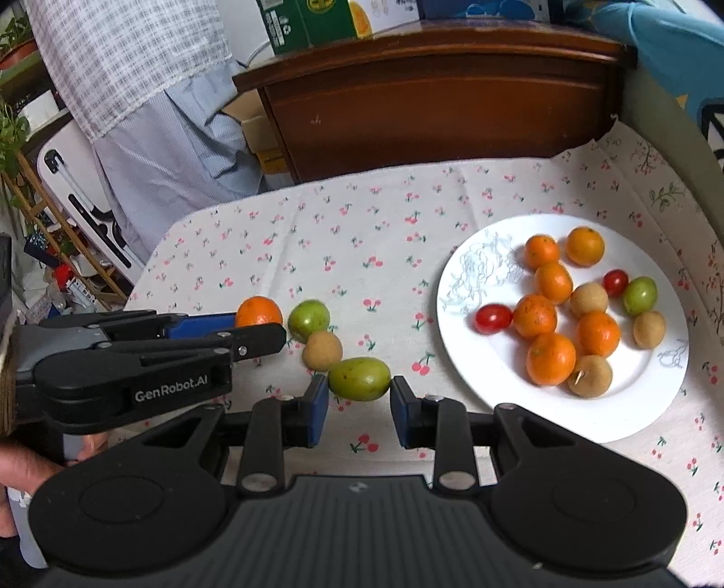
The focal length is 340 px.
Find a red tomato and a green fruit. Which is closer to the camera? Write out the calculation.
Red tomato: at (493, 317), depth ≈ 20.7 cm
Green fruit: at (358, 378), depth ≈ 14.2 cm
Depths: 14.2 < 20.7
Closer to the camera: green fruit
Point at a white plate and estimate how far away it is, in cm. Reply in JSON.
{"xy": [483, 272], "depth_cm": 25.0}
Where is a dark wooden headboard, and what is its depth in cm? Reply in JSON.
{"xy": [421, 92], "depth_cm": 33.4}
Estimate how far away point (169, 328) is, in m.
0.187
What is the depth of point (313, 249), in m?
0.327
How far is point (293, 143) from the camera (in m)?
0.437
